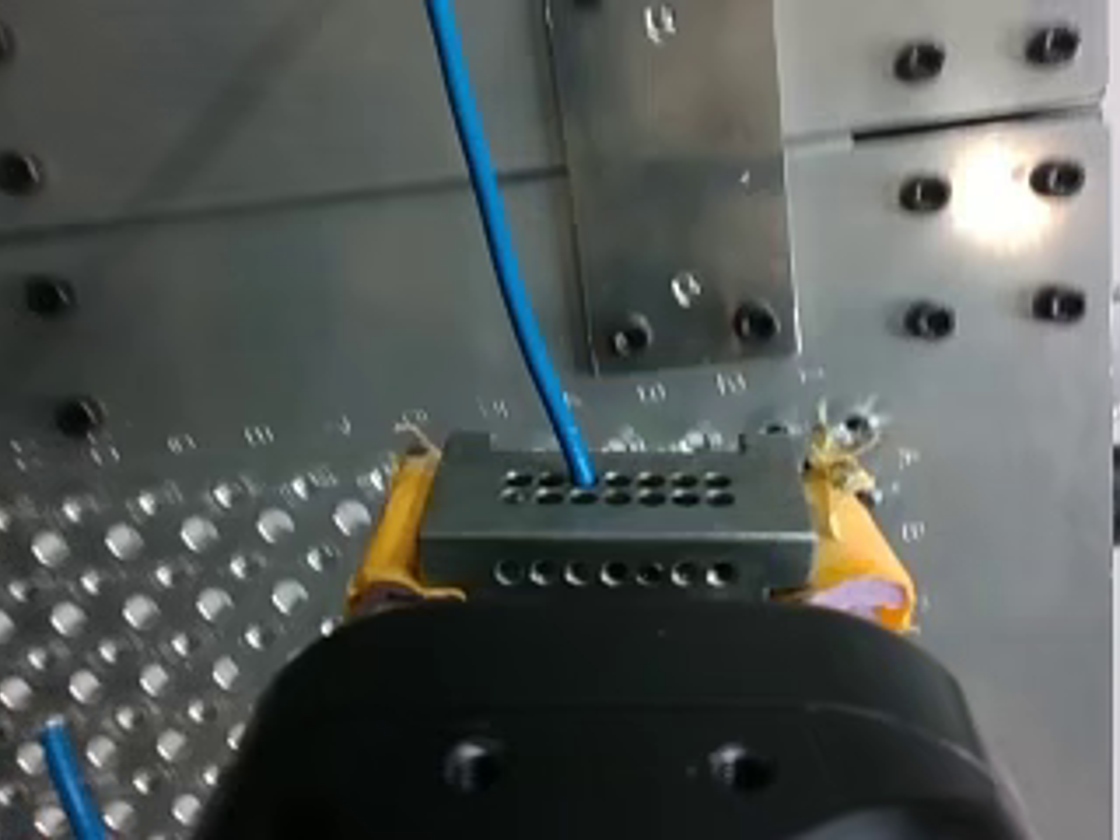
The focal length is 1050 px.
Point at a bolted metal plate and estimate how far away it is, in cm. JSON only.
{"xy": [663, 64], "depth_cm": 24.0}
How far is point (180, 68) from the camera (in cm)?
24.6
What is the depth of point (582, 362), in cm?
26.0
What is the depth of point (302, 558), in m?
0.275
